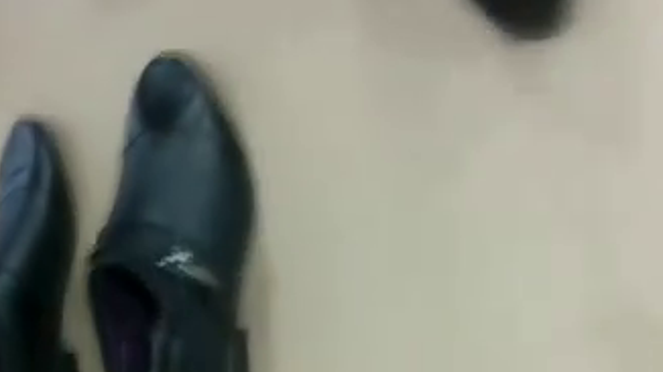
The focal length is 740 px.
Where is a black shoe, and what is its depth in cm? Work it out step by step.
Pixel: (169, 255)
Edges: (96, 250), (245, 253)
Size in pixels = √((245 - 96)² + (253 - 250)²) = 149 px
Real size ≈ 10.0 cm
Distance = focal length × real size / size in pixels = 740 × 10.0 / 149 = 49.7 cm
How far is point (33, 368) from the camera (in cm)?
53.6
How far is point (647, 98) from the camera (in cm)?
37.5
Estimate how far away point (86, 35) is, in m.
0.595
